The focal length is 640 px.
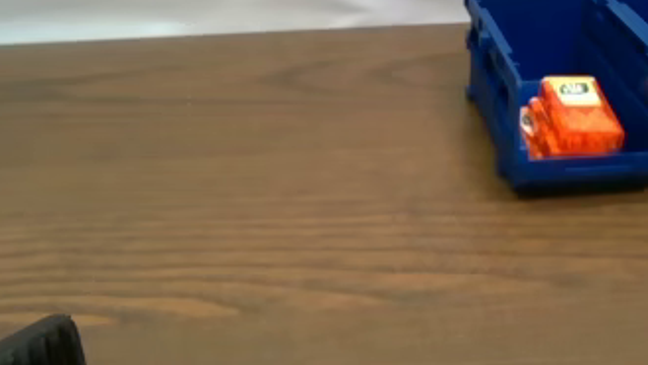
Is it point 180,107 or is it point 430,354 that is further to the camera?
point 180,107

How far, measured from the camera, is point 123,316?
0.333m

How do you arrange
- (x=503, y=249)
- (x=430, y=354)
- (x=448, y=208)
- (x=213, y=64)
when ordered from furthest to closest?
1. (x=213, y=64)
2. (x=448, y=208)
3. (x=503, y=249)
4. (x=430, y=354)

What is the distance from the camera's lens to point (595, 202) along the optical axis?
1.234 ft

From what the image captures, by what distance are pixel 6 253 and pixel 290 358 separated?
7.15 inches

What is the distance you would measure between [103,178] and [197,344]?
0.162 metres

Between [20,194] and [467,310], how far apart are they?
28.7 cm

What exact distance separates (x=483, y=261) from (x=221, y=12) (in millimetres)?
360

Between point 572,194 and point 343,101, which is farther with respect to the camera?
point 343,101

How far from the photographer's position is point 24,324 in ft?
1.094

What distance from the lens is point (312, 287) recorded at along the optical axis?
339 mm

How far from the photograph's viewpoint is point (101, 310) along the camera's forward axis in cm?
33.8

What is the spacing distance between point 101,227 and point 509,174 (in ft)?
0.794

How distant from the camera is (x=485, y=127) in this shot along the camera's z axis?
45.0cm

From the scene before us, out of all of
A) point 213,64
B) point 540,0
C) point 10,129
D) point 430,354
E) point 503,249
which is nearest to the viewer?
point 430,354

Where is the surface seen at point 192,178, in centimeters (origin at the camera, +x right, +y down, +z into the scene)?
(-8.4, -0.3, 42.3)

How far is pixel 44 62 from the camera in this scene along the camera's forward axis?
0.572 m

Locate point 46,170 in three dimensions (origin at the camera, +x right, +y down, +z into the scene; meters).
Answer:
(-0.183, -0.009, 0.439)

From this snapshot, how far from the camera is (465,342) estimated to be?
0.995 feet

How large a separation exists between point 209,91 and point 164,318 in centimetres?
23.1

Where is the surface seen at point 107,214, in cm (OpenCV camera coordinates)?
(-12.9, 1.8, 39.8)

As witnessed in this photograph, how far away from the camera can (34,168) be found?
0.442 metres

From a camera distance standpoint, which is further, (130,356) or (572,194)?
(572,194)
